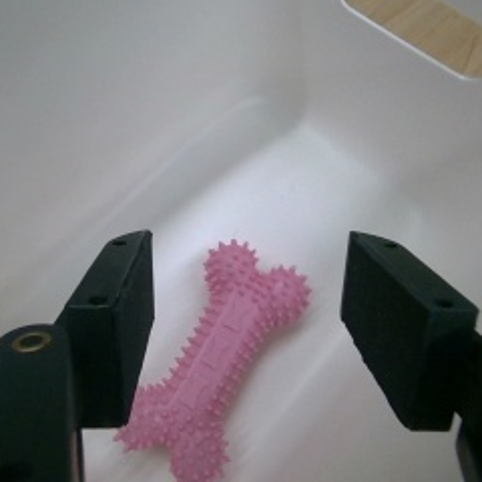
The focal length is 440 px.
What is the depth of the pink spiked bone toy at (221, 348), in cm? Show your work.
Actual span ~ 9.4 cm
Edges: (171, 449), (260, 271)
Apparent span = sqrt((260 - 171)**2 + (449 - 271)**2) = 199 px
Distance = focal length * actual span / apparent span = 440 * 9.4 / 199 = 20.8 cm
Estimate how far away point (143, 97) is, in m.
0.23
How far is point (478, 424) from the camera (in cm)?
6.6
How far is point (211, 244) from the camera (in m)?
0.26
